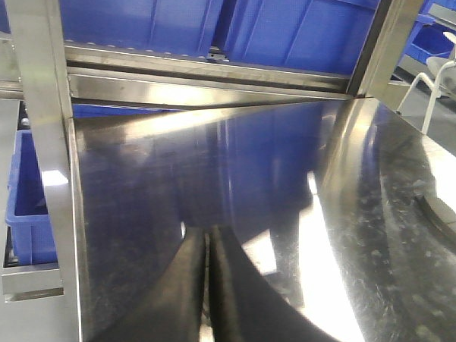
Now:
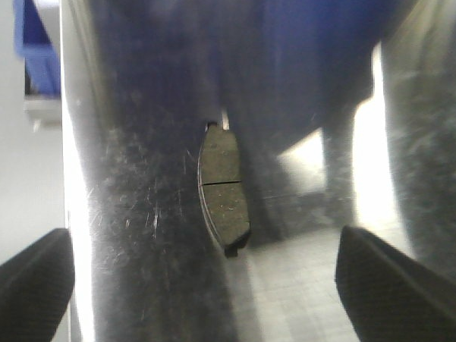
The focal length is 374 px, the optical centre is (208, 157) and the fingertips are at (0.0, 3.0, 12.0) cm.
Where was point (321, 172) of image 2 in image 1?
[273, 259]
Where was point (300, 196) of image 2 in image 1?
[260, 276]
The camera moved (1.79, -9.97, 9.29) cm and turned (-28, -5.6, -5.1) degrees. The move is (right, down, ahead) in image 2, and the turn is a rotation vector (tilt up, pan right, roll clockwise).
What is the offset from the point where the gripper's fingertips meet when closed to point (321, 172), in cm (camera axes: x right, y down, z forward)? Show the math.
Same point in image 1: (273, 259)
Lens distortion: small
Without the rotation = (273, 259) rotated by (28, 5.6, 5.1) degrees = (310, 80)
Shift in y = 80 − 172 = -92 px
Pixels from centre = 80 − 157 = -77 px
Depth = (focal length × move down − pixels from centre × move ahead) / shift = (374 × (-9.97) − (-77) × 9.29) / (-92) = (-3728.78 − (-715.33)) / (-92) = -3013.45 / (-92) = 32.8 cm
Right of the camera = (x − centre x) × depth / focal length = (321 − 208) × 32.8 / 374 = 9.9 cm
Down from the camera = (y − centre y) × depth / focal length = (172 − 157) × 32.8 / 374 = 1.3 cm
From the fingertips = (right, down, depth) − fingertips = (9.9, 1.3, 32.8) − (0.0, 3.0, 12.0) = (9.9, -1.7, 20.8) cm
Would the fingertips close on that exact spot? no
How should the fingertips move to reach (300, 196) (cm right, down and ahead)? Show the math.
Same point in image 1: (260, 276)
Lens distortion: small
Without the rotation = (260, 276) rotated by (28, 5.6, 5.1) degrees = (294, 95)
Shift in y = 95 − 196 = -101 px
Pixels from centre = 95 − 157 = -62 px
Depth = (focal length × move down − pixels from centre × move ahead) / shift = (374 × (-9.97) − (-62) × 9.29) / (-101) = (-3728.78 − (-575.98)) / (-101) = -3152.8 / (-101) = 31.2 cm
Right of the camera = (x − centre x) × depth / focal length = (300 − 208) × 31.2 / 374 = 7.7 cm
Down from the camera = (y − centre y) × depth / focal length = (196 − 157) × 31.2 / 374 = 3.3 cm
From the fingertips = (right, down, depth) − fingertips = (7.7, 3.3, 31.2) − (0.0, 3.0, 12.0) = (7.7, 0.3, 19.2) cm
Would the fingertips close on that exact spot? no
